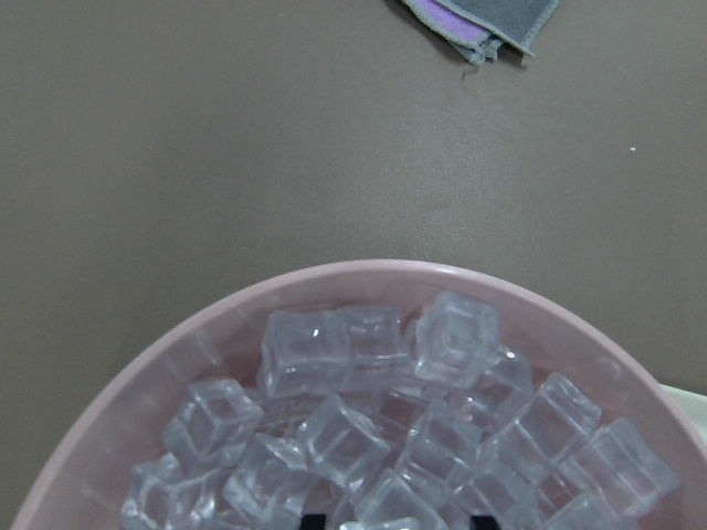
the spot at pixel <636, 318> camera depth: 27.0 centimetres
the spot at pixel <376, 166> observed depth: 28.4 centimetres
the spot at pixel <539, 490> depth value: 17.0 centimetres
depth reading for the spot at pixel <127, 507>: 15.9 centimetres
the spot at pixel <206, 230> depth value: 26.1 centimetres
